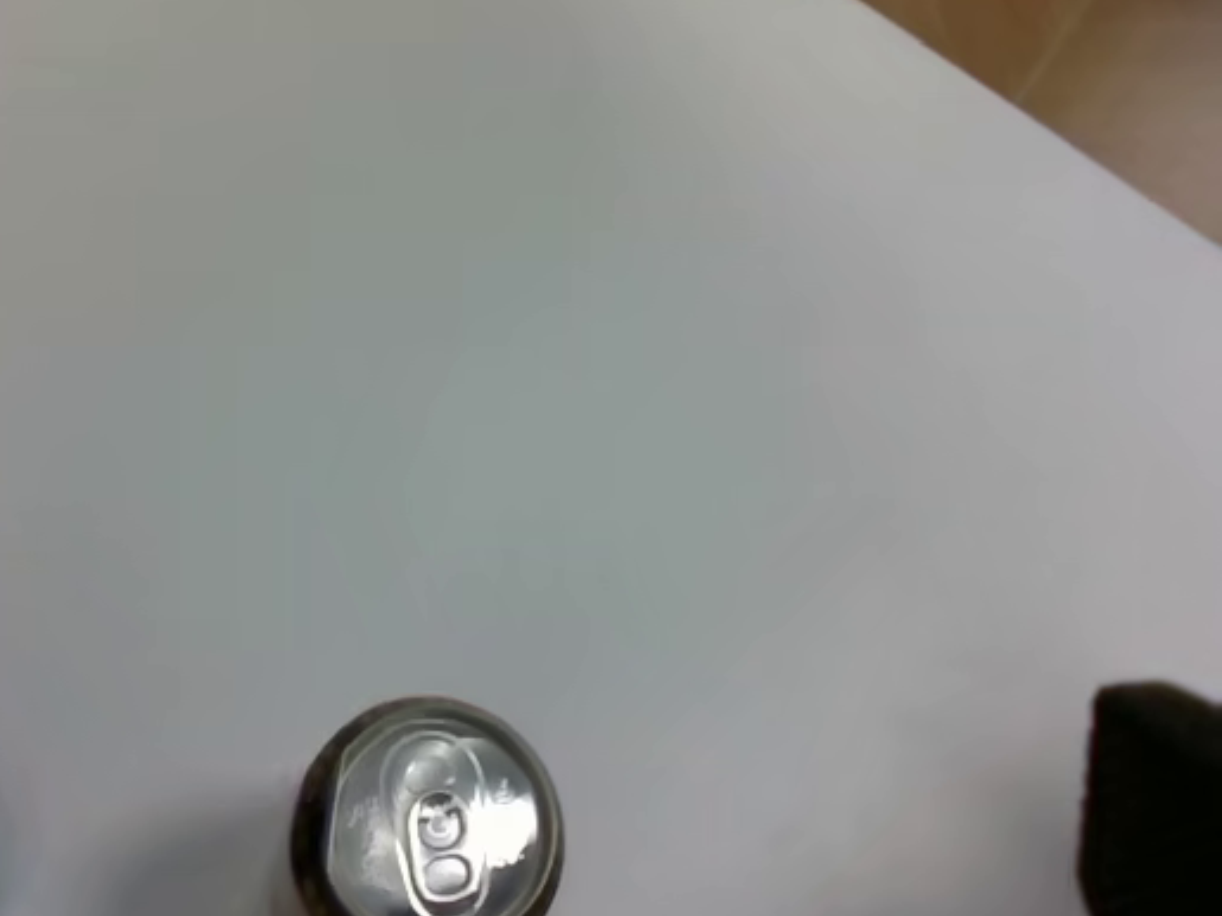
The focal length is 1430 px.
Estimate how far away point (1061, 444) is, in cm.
55.4
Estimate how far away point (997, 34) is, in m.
1.409
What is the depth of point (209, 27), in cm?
55.9
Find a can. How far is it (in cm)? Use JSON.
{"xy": [423, 869], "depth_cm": 32.7}
